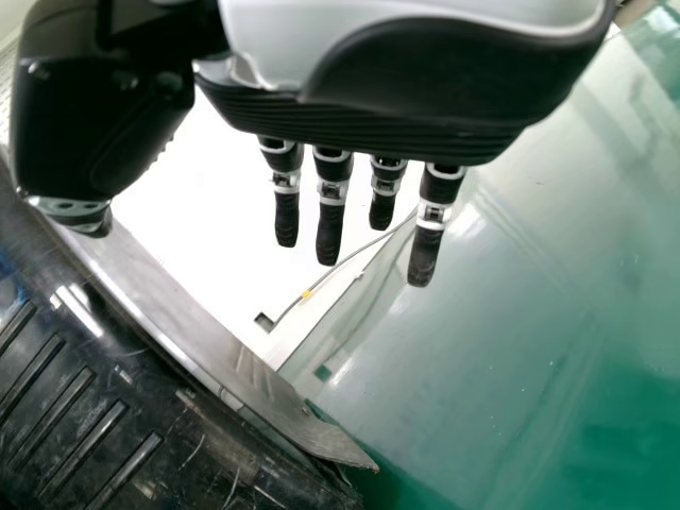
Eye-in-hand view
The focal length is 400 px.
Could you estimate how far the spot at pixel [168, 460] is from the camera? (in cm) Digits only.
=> 12.1
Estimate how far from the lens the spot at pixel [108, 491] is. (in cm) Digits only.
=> 11.1
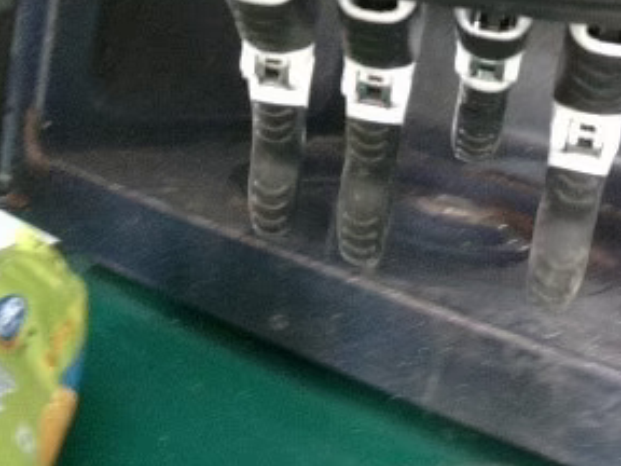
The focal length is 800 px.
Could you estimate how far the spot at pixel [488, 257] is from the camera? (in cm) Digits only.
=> 35.0
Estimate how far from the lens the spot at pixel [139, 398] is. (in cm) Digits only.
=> 27.4
